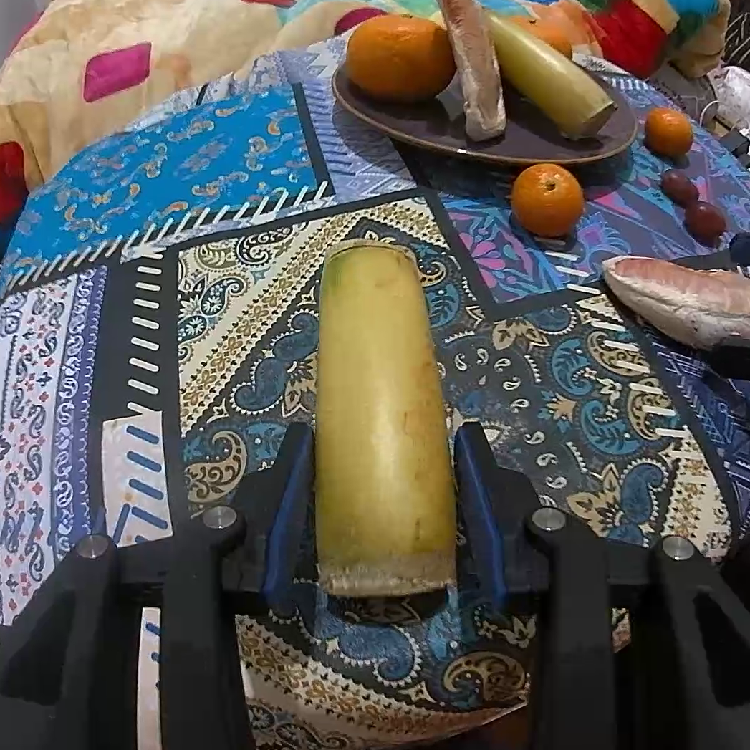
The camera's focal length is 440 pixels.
**Question:** Which of the image's two halves, left or right, should you print if you want the patterned worktop at (102, 306) in the print?
**Answer:** Left

**Question:** Between the claim that the patterned worktop at (102, 306) is further left than the yellow-green cane segment at (381, 412) and the claim that the yellow-green cane segment at (381, 412) is further left than the patterned worktop at (102, 306), which is correct, the first claim or the second claim?
**Answer:** The first claim

